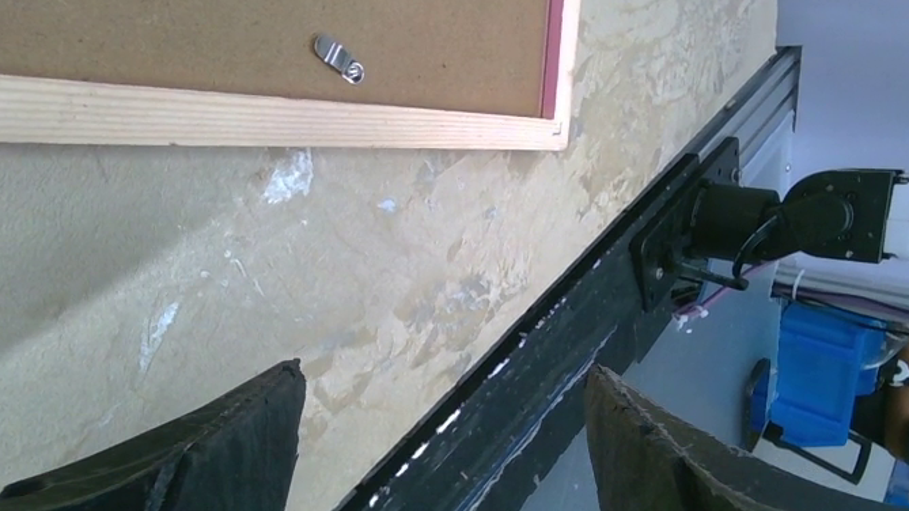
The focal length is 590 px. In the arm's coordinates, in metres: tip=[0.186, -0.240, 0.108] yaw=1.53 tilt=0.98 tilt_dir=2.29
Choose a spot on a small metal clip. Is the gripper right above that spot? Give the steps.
Small metal clip: pixel (333, 53)
Spot straight below the gripper: (256, 303)
Error right in the image ~ 0.027 m
Error up in the image ~ 0.086 m
Image right, in the arm's axes = (cos(yaw), sin(yaw)) = (cos(1.53), sin(1.53)) = (0.041, 0.999)
Image up, in the arm's axes = (-sin(yaw), cos(yaw)) = (-0.999, 0.041)
Move = error right * image right + error up * image up = 0.027 * (0.041, 0.999) + 0.086 * (-0.999, 0.041) = (-0.085, 0.030) m
New position = tip + move = (0.186, -0.240) + (-0.085, 0.030) = (0.101, -0.210) m
Distance to move = sqrt((-0.085)**2 + 0.030**2) = 0.090 m
Lined up (within 0.02 m)? 0.090 >= 0.02, so no
